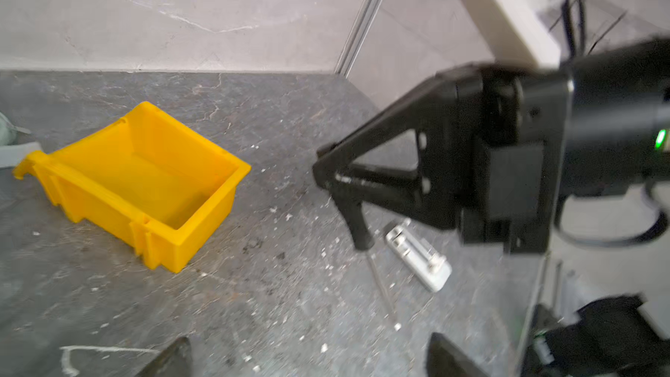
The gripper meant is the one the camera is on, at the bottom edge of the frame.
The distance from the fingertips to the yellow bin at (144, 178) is 0.320 meters.
